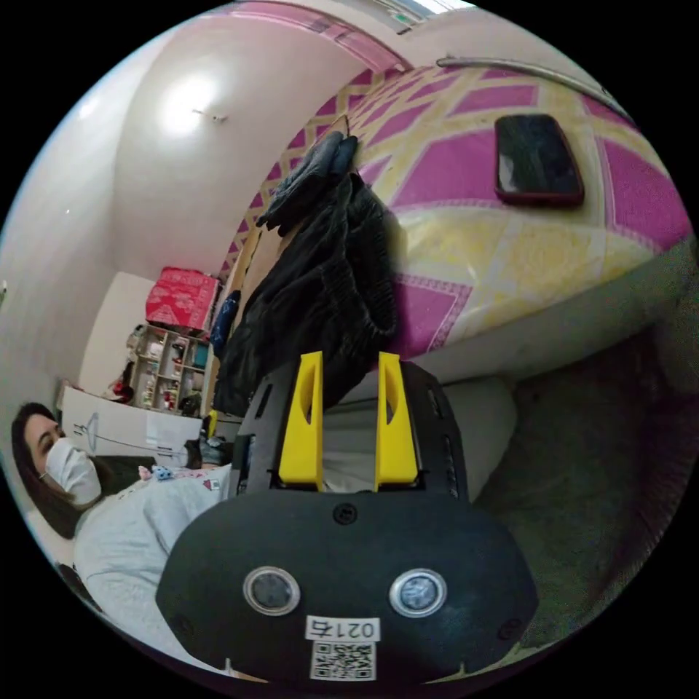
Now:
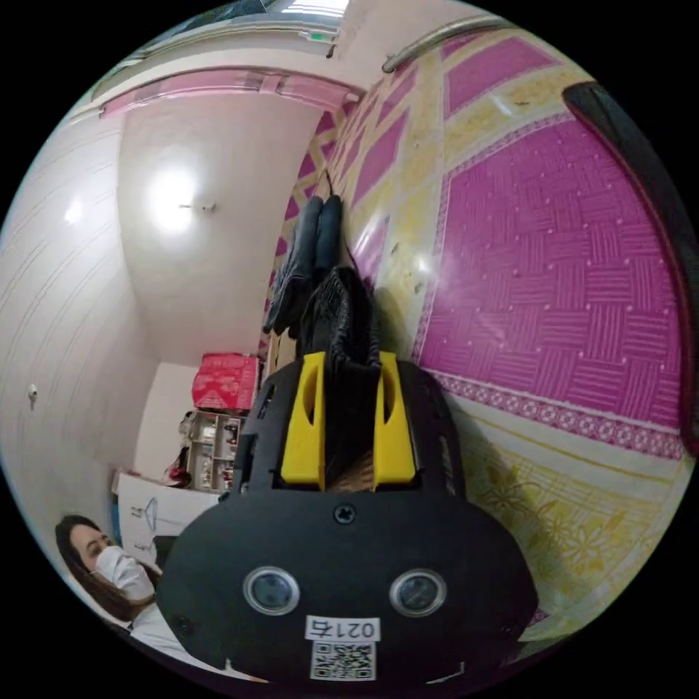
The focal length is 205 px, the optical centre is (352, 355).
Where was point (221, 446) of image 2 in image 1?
[166, 364]
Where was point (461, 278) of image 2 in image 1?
[417, 176]
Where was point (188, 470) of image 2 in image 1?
[131, 385]
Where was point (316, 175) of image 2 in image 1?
[334, 118]
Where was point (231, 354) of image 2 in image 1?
[192, 271]
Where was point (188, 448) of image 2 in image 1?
[133, 363]
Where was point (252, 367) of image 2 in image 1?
[210, 287]
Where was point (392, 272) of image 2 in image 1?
[384, 178]
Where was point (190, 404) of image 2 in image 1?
[142, 317]
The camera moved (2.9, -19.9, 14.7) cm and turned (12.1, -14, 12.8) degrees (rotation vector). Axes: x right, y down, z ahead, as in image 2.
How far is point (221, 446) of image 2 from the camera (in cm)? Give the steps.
Same point in image 1: (166, 364)
Lens distortion: too large to triangulate
Depth by eye ~ 285.0 cm
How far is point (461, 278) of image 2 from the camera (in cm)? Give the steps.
Same point in image 1: (417, 176)
Lens distortion: too large to triangulate
Depth by eye ~ 12.9 cm
